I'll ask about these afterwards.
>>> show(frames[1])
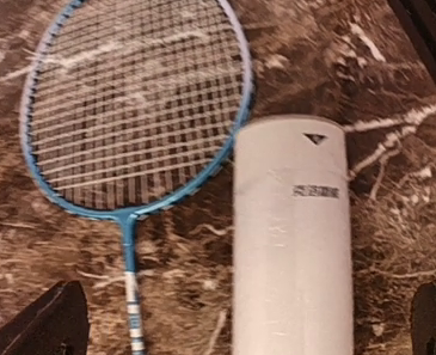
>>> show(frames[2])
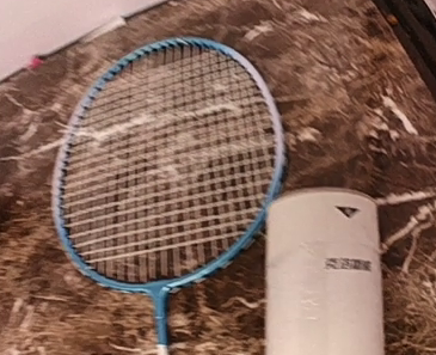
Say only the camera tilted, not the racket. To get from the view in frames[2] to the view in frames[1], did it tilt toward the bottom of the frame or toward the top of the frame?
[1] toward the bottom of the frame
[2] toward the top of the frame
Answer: [1]
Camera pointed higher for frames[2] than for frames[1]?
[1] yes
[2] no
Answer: [1]
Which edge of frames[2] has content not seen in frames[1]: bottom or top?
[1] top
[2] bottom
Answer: [1]
